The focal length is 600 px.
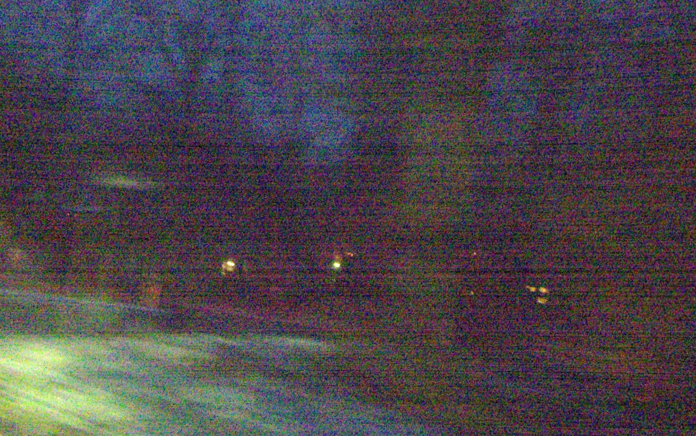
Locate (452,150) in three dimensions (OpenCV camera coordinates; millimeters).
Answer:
(1123, -682, 6592)

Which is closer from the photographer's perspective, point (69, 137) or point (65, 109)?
point (65, 109)

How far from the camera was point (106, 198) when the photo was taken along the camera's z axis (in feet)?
24.1

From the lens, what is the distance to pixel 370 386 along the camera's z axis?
6676 mm

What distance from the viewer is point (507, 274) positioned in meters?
6.47

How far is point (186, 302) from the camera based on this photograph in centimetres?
2791

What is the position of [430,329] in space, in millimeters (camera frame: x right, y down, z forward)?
(920, 1191, 6609)

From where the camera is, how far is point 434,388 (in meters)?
6.20

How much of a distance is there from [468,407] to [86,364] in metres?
4.15

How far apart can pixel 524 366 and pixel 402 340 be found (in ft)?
16.5

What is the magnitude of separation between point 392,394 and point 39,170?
28198 mm

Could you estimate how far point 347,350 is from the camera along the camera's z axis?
7601mm

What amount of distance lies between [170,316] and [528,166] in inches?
589

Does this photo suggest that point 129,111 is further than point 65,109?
No

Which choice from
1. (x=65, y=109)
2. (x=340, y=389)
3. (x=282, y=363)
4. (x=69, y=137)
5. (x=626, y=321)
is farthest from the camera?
(x=69, y=137)

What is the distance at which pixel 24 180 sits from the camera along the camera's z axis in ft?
82.3

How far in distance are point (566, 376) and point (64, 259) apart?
2443 centimetres

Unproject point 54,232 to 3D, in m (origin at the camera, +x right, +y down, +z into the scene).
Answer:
(-14.41, 0.71, 28.73)

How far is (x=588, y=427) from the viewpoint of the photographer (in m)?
7.01

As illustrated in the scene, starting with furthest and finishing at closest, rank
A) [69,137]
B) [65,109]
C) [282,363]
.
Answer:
[69,137] → [65,109] → [282,363]

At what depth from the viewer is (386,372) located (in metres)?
6.75

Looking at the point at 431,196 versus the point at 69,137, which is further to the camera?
the point at 69,137

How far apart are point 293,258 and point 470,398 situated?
24.0 meters
